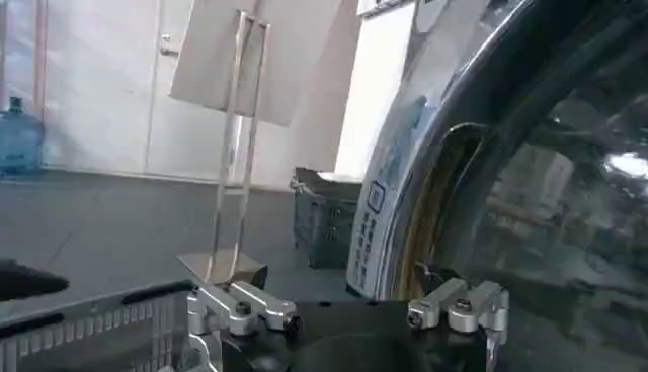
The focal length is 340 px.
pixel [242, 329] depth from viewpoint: 119 millimeters
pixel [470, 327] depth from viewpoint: 130 millimeters
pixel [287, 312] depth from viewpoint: 127 millimeters
